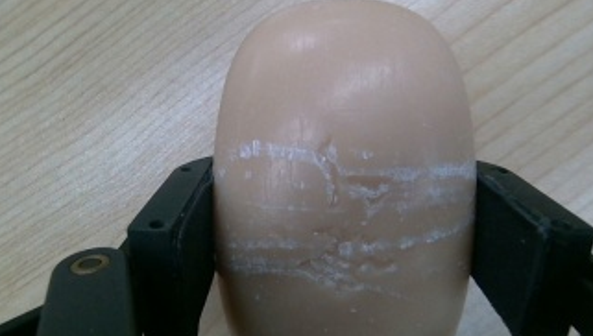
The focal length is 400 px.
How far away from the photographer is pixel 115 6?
117 mm

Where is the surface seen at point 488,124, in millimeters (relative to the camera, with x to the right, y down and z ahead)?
(55, -12, 115)

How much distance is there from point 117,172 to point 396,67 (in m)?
0.087

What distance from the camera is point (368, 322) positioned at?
7.3cm

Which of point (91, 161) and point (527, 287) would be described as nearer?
point (527, 287)

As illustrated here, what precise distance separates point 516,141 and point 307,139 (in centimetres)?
7.5

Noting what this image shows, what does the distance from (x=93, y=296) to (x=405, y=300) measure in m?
0.053

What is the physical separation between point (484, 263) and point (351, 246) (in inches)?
1.22

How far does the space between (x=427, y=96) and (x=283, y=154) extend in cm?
3.0

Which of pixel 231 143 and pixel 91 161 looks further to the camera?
pixel 91 161

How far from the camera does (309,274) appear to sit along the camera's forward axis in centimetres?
7.3

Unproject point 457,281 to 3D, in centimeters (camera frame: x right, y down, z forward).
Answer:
(3.2, 2.3, 7.9)

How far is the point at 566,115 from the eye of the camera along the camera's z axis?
0.374 feet

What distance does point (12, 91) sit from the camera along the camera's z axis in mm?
120

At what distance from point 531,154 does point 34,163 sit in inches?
5.81

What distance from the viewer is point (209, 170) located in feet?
0.293

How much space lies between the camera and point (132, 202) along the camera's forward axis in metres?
0.120

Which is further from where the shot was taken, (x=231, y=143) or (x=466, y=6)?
(x=466, y=6)

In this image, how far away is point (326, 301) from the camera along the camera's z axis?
2.87 inches

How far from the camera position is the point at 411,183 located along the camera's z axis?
0.071 m

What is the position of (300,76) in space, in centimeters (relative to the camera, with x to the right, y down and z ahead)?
(0.1, -1.7, 7.6)
